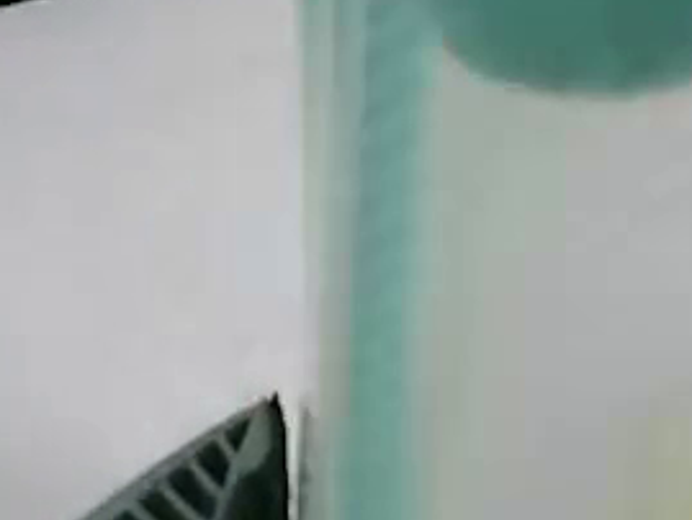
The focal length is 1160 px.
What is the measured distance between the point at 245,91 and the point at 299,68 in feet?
0.076

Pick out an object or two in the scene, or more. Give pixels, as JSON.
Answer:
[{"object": "pouch", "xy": [567, 240]}]

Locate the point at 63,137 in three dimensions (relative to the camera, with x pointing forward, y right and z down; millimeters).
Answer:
(415, -101, -44)

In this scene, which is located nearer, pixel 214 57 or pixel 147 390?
pixel 147 390

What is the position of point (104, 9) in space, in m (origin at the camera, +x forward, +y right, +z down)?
(0.474, -0.099, -0.103)

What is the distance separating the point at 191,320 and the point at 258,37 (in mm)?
151

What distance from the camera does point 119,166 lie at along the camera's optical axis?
40.2 cm

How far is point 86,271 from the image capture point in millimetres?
365

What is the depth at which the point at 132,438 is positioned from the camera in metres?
0.315

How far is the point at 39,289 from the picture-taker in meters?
0.360

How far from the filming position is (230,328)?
1.126ft

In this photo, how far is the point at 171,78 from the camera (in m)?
0.437

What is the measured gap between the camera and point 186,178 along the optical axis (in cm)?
39.5

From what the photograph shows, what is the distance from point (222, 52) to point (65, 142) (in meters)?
0.074

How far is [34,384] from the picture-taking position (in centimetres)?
33.2

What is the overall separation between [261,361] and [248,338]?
0.034 feet
